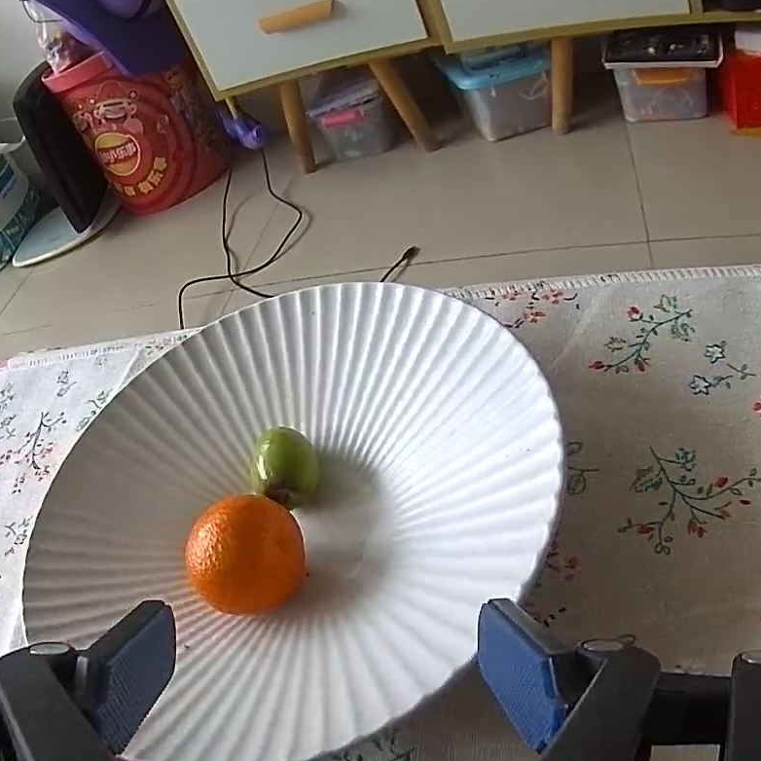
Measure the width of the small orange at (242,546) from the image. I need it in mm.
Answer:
About 41mm across.
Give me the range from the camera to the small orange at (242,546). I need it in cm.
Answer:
It's 23.7cm away.
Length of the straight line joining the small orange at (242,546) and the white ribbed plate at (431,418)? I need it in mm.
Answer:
I get 83mm.
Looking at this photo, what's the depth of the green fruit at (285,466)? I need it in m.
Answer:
The camera is 0.269m from the green fruit at (285,466).
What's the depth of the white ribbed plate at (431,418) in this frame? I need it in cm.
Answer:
Roughly 26.4cm.
